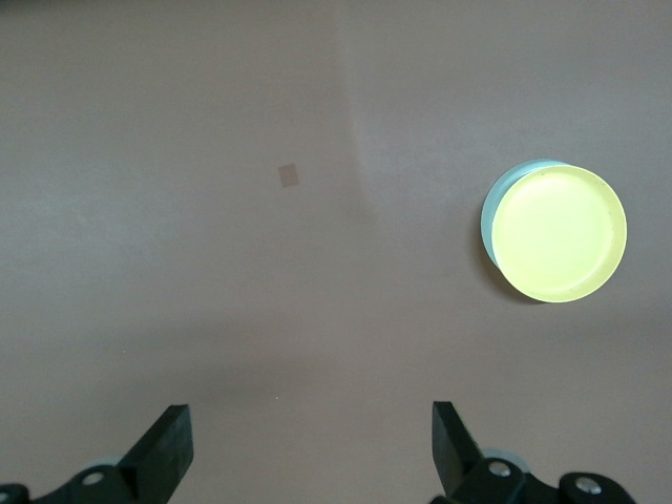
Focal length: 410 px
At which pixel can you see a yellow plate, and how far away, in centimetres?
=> [560, 233], 56.5 centimetres
